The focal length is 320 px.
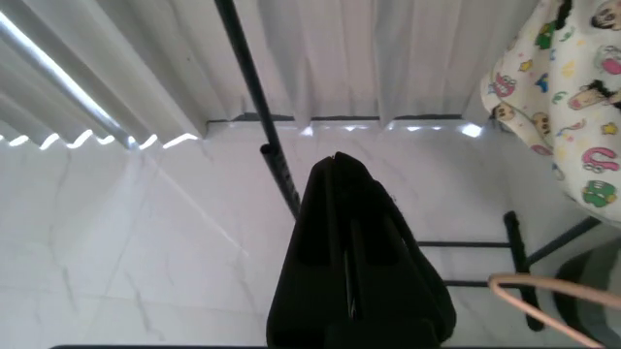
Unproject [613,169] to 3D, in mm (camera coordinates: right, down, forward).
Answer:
(537, -11, 547)

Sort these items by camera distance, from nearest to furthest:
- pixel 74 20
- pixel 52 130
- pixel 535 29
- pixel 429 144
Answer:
pixel 535 29 → pixel 74 20 → pixel 429 144 → pixel 52 130

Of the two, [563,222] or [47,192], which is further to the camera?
[47,192]

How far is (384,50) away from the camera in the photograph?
1.205 m

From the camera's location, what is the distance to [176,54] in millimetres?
1331

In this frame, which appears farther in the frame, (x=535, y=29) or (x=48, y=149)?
(x=48, y=149)

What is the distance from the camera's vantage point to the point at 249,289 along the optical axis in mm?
1203

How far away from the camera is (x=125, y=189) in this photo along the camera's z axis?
1.528 meters

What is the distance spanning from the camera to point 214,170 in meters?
1.508

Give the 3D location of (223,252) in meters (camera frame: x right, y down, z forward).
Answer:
(-0.351, 0.319, 1.294)

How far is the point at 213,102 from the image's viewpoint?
1551 millimetres

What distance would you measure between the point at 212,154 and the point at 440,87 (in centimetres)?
110.6

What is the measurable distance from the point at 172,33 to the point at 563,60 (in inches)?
50.37

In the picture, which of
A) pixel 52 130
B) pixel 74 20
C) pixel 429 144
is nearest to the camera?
pixel 74 20

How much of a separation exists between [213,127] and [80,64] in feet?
2.010

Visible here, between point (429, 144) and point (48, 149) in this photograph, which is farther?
point (48, 149)

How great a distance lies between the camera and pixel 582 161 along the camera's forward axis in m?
0.569

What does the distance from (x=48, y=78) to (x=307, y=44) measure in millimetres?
1105

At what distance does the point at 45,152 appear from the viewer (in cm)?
171.9

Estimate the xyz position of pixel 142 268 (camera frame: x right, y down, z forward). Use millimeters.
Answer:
(-702, 391, 1311)

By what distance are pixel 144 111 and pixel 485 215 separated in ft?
5.148

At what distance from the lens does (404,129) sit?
1.477 m

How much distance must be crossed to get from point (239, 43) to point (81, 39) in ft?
3.703
